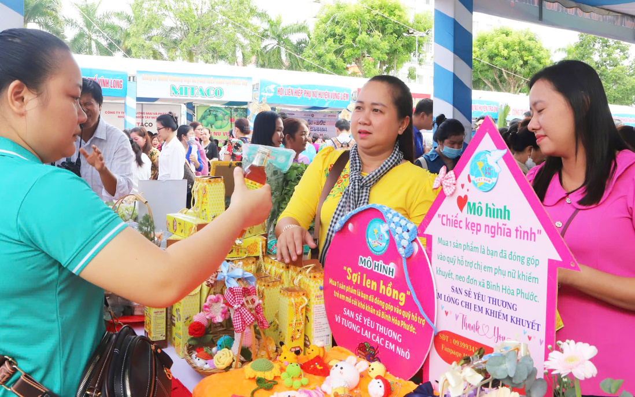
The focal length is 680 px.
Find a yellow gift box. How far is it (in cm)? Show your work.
Pixel: (314, 305)
Edge pixels: (309, 261), (326, 349)
Size in the image = √((326 − 309)² + (349 − 261)²) = 90 px
Physical size ≈ 20.7 cm
Depth = focal length × physical size ÷ size in the image = 680 × 20.7 ÷ 90 = 156.4 cm
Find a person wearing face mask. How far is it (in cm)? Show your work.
Pixel: (445, 145)
Edge pixels: (432, 172), (457, 119)
Size in the image = √((457 − 432)² + (172 − 119)²) = 59 px
Physical size ≈ 30.2 cm
Depth = focal length × physical size ÷ size in the image = 680 × 30.2 ÷ 59 = 348.1 cm
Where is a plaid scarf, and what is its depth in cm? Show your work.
Pixel: (358, 189)
Edge pixels: (319, 260), (395, 142)
Size in the image = √((395 − 319)² + (260 − 142)²) = 140 px
Physical size ≈ 35.7 cm
Depth = focal length × physical size ÷ size in the image = 680 × 35.7 ÷ 140 = 173.4 cm
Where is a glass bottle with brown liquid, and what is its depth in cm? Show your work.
Pixel: (257, 175)
Edge pixels: (239, 242), (264, 146)
Size in the image = √((264 − 239)² + (242 − 146)²) = 99 px
Physical size ≈ 21.0 cm
Depth = focal length × physical size ÷ size in the image = 680 × 21.0 ÷ 99 = 144.2 cm
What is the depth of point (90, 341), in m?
1.208
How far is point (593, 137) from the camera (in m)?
1.443
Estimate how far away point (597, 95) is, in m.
1.433
